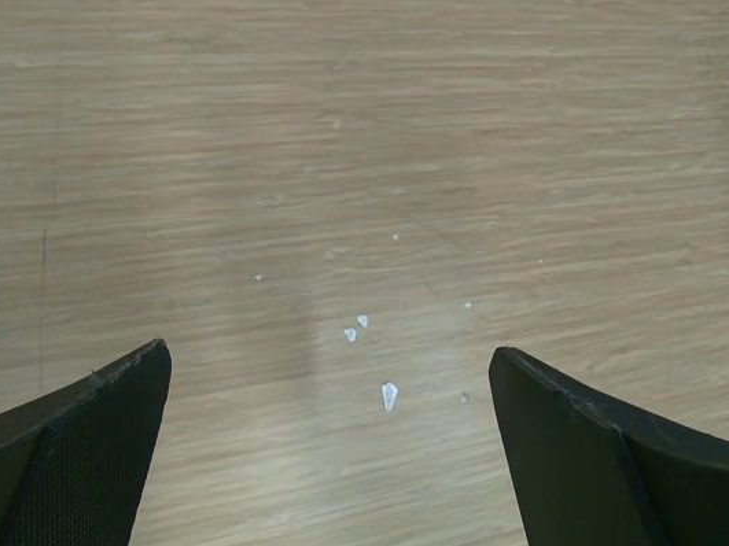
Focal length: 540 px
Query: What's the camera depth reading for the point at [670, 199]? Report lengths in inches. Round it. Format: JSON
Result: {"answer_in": 15}
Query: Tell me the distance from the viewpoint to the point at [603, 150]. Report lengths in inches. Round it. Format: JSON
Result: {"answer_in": 14}
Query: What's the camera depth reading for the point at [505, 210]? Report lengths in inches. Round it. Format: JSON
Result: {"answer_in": 13}
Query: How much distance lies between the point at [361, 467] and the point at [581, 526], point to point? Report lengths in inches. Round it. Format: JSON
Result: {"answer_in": 8}
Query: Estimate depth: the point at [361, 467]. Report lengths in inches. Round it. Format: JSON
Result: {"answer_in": 12}
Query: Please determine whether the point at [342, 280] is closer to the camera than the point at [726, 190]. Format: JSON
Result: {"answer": true}
